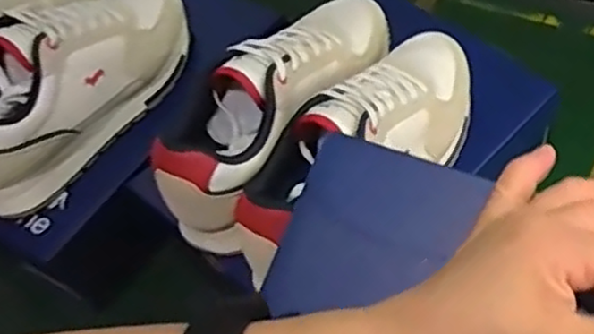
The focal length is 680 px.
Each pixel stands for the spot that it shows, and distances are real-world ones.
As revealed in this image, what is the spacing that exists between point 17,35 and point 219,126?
177mm

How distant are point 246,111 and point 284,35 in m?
0.085

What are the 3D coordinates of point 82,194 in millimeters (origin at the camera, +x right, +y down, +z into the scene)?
(-184, 26, 643)

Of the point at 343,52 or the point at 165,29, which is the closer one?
the point at 343,52

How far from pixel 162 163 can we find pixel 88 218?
5.44 inches

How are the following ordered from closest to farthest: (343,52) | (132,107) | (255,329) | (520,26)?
(255,329), (343,52), (132,107), (520,26)

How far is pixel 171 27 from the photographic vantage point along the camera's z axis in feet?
2.304

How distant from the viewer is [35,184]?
2.061 ft

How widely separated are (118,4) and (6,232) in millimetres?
234

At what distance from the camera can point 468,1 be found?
0.891 metres

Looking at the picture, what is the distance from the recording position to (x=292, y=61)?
56.0cm

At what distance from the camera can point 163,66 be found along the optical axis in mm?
691

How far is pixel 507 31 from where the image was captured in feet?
2.806

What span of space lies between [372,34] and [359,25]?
0.015 meters

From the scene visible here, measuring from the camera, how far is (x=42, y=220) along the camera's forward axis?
0.629 m

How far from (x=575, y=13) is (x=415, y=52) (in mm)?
362

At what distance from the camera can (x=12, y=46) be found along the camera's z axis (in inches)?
23.98

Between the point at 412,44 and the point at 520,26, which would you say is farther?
the point at 520,26

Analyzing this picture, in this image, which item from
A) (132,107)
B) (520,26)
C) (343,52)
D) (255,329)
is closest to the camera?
(255,329)

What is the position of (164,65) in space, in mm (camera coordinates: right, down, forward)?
(-122, -95, 693)

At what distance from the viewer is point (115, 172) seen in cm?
65.0

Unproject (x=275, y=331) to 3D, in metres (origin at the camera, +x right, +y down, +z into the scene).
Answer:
(-0.007, 0.059, 0.243)
